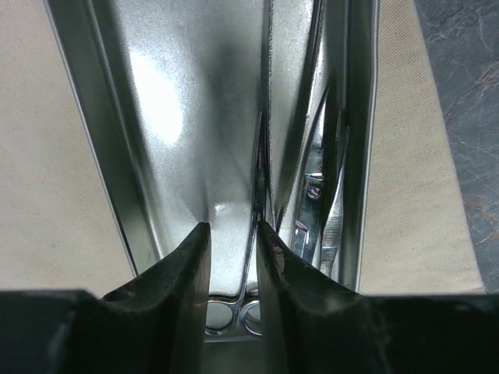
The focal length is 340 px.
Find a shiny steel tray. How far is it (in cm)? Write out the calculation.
Pixel: (225, 86)
Opposite edges: (100, 168), (367, 168)
Apparent span = 367 - 100 = 267 px
Physical span ~ 10.7 cm
Depth = focal length * physical span / apparent span = 340 * 10.7 / 267 = 13.6 cm
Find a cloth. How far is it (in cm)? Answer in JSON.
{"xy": [9, 227], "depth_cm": 15.6}
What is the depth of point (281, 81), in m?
0.124
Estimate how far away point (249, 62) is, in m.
0.121
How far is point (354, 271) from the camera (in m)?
0.157
